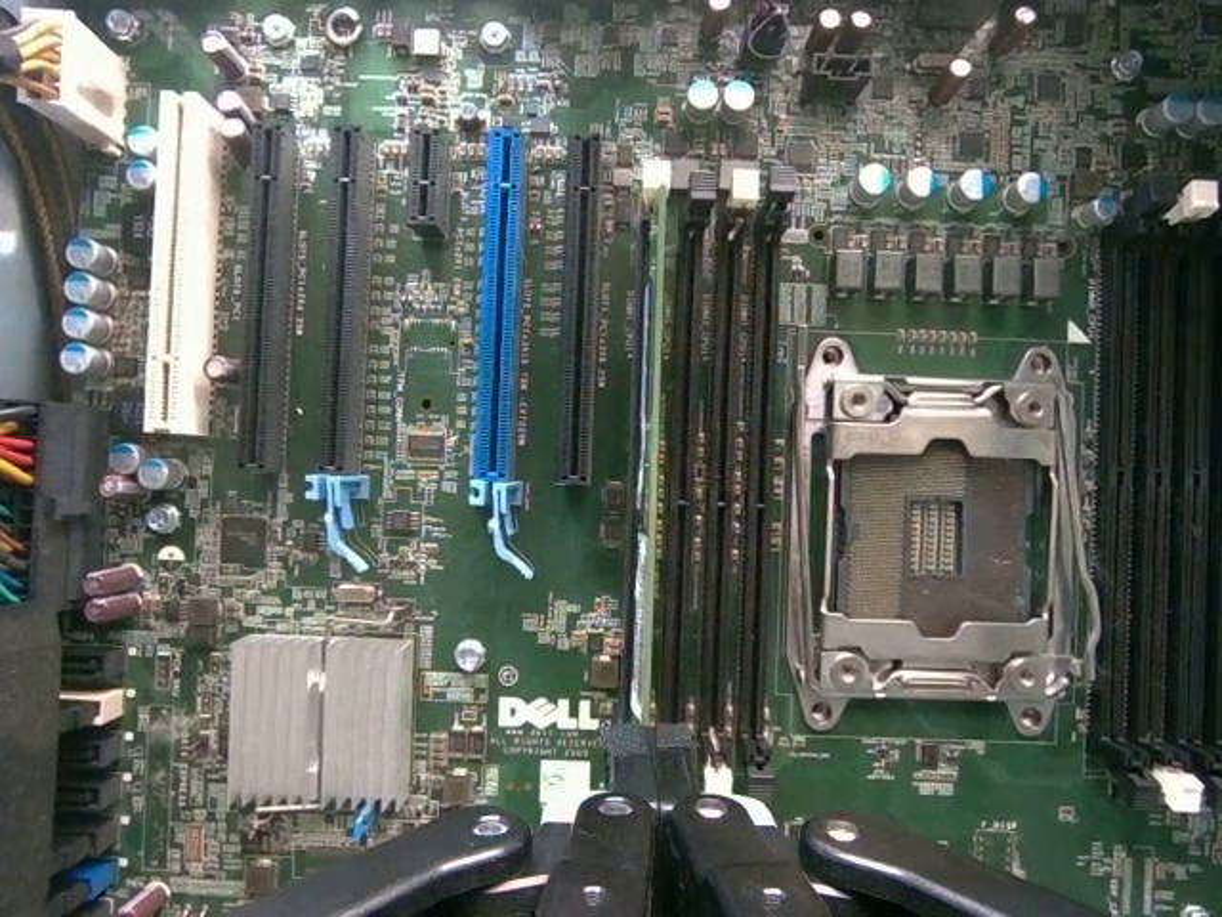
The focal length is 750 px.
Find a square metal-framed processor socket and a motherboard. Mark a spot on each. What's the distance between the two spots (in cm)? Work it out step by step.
Square metal-framed processor socket: pixel (936, 507), depth ≈ 20.0 cm
Motherboard: pixel (579, 373), depth ≈ 19.9 cm
Gap in the image plane ≈ 10.2 cm
Depth gap = 20.0 - 19.9 = 0.1 cm
Straight-line distance = √(gap in the image plane² + depth gap²) = √(10.2² + 0.1²) = 10.2 cm
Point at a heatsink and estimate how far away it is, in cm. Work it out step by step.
Pixel: (319, 707)
Edge pixels: (229, 719), (410, 724)
Size in the image = √((410 - 229)² + (724 - 719)²) = 181 px
Physical size ≈ 4.6 cm
Depth = focal length · physical size / size in the image = 750 · 4.6 / 181 = 19.1 cm
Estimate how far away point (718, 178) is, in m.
0.203
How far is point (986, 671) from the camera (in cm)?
19.7
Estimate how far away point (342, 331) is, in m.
0.198
